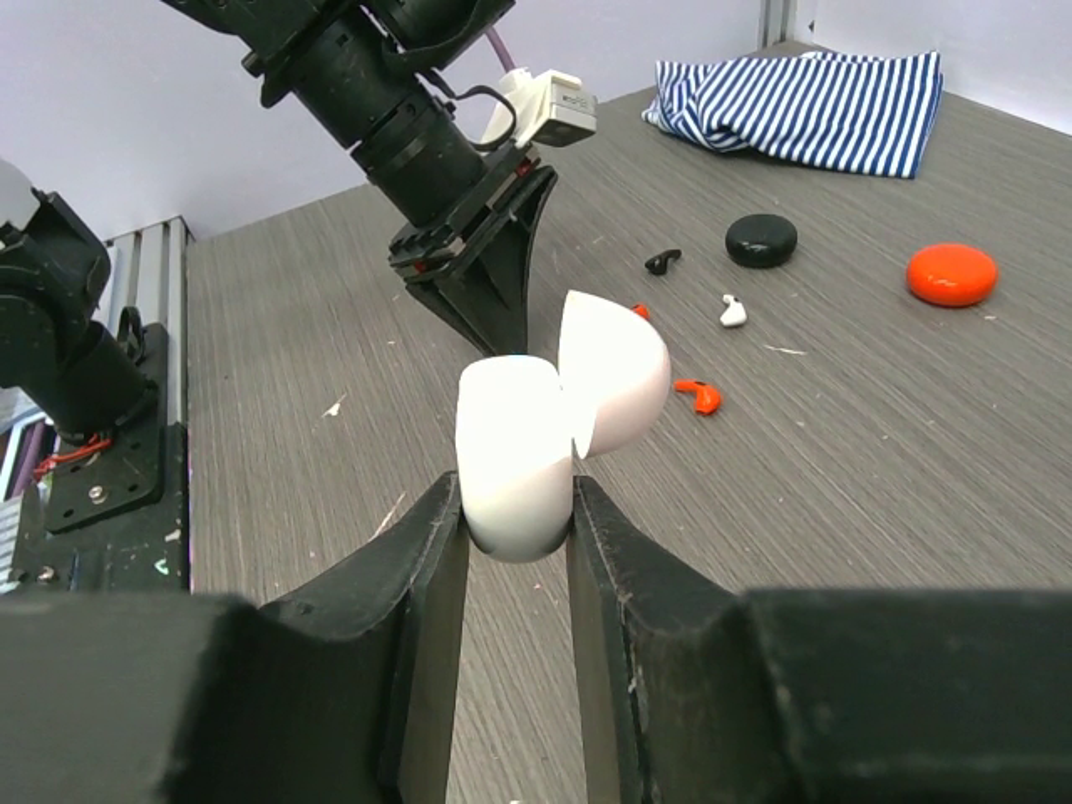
point-to-point distance the cloth at pixel <843, 113>–the glossy black puck at pixel <761, 242>: 213 millimeters
the glossy black puck at pixel <761, 242> grip opening: 47 millimeters
the cloth vs the glossy black puck at pixel <761, 242> nearer camera: The glossy black puck
